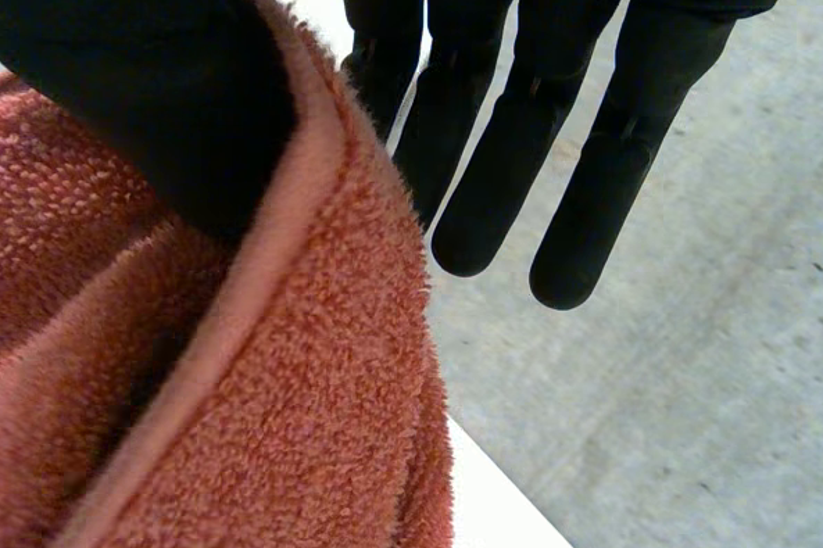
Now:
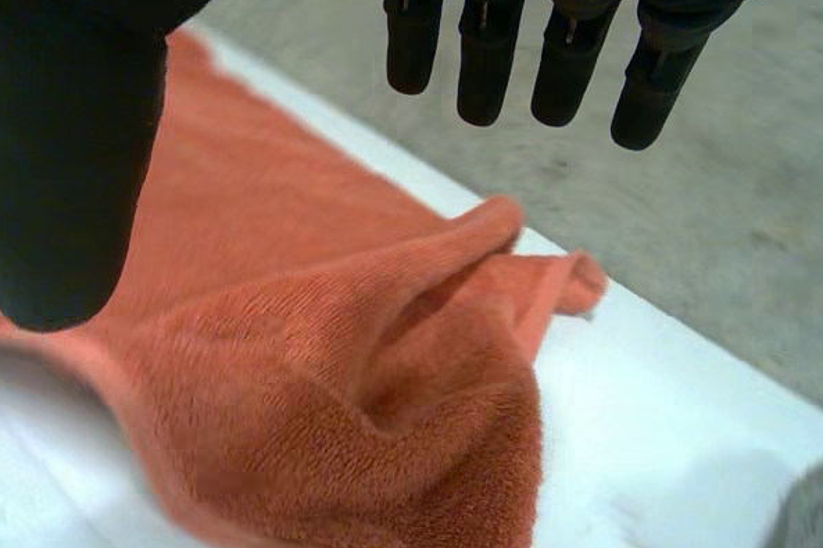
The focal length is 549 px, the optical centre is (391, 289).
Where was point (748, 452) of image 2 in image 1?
out of view
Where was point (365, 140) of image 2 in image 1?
[513, 508]
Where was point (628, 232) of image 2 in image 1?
out of view
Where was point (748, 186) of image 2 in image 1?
out of view
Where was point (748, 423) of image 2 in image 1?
out of view
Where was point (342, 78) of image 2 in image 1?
[496, 429]
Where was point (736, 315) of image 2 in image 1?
out of view
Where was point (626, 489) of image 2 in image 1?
out of view
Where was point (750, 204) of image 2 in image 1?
out of view
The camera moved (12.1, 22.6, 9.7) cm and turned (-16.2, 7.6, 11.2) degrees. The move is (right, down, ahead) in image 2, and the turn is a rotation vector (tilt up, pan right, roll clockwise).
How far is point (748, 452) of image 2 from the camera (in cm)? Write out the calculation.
Match in image 1: out of view, so can't triangulate
Estimated depth ~ 35.0 cm
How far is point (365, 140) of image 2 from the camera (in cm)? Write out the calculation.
Match in image 1: (513, 508)
Lens distortion: small
Without the rotation = (513, 508) rotated by (16.2, -7.6, -11.2) degrees = (455, 322)
Shift in y = 322 - 140 = 182 px
Pixels from centre = 322 - 289 = 33 px
Depth = (focal length * move down - pixels from centre * move ahead) / shift = (549 * 22.6 - 33 * 9.7) / 182 = (12407.4 - 320.1) / 182 = 12087.3 / 182 = 66.4 cm
